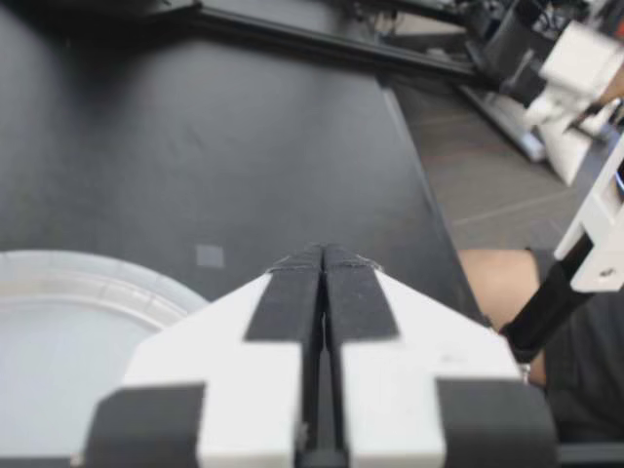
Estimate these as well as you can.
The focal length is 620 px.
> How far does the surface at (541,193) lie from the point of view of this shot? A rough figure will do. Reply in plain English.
It's roughly 81 inches from the lens.
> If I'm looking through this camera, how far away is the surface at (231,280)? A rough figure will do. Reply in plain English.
Depth: 17 inches.
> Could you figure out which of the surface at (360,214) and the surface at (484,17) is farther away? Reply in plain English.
My answer is the surface at (484,17).
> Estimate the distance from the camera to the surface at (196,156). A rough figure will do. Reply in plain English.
I'd estimate 20 inches.
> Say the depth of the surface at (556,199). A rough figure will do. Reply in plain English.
Around 81 inches.
